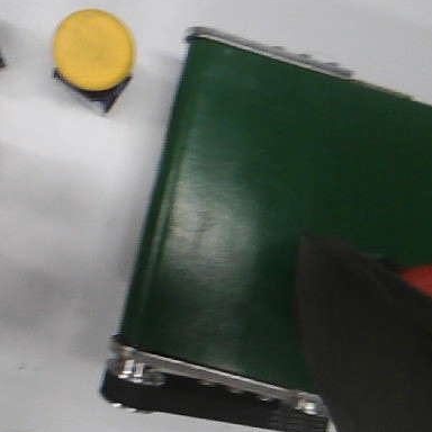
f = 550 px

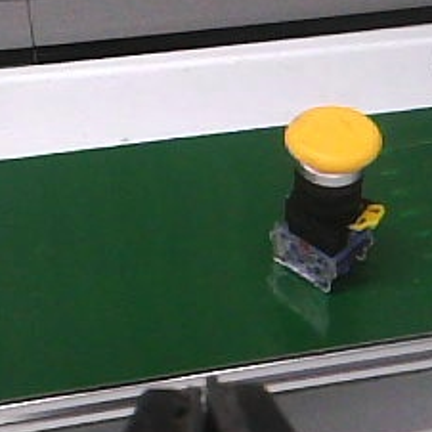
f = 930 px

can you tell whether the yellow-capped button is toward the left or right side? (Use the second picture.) right
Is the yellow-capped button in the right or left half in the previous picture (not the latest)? left
